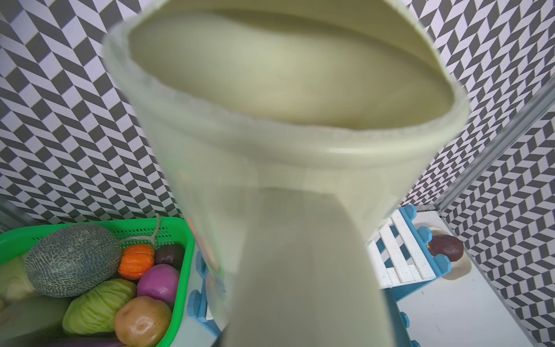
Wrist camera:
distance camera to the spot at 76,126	0.303 metres.
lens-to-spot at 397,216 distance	0.298 metres.
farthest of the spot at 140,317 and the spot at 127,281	The spot at 127,281.
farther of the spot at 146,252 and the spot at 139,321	The spot at 146,252.
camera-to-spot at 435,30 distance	0.316 metres.
